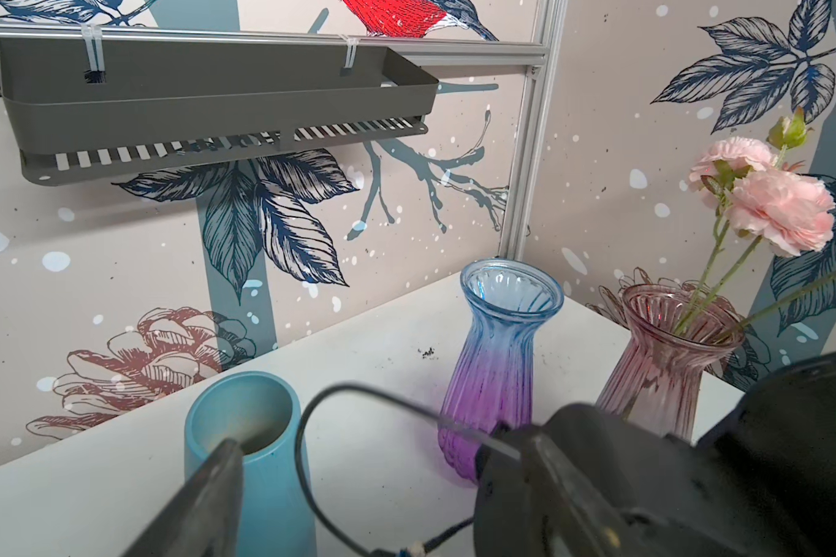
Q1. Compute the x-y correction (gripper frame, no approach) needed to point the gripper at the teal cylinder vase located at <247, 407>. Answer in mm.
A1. 95 millimeters to the left and 162 millimeters down

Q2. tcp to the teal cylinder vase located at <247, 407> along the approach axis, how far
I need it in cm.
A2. 15.2 centimeters

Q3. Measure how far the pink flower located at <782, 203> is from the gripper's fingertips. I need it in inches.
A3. 16.4 inches

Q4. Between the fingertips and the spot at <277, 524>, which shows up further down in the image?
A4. the spot at <277, 524>

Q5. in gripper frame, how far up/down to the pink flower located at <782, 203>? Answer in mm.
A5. 54 millimeters down

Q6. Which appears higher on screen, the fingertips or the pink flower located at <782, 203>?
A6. the pink flower located at <782, 203>

